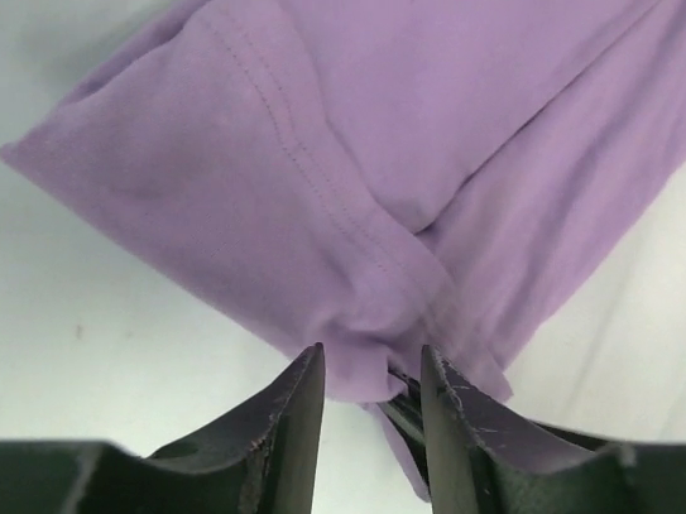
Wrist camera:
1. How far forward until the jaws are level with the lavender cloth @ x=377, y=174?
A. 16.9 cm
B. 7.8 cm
B.
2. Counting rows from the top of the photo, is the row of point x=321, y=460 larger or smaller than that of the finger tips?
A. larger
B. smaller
A.
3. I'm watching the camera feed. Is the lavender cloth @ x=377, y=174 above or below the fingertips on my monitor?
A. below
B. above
B.
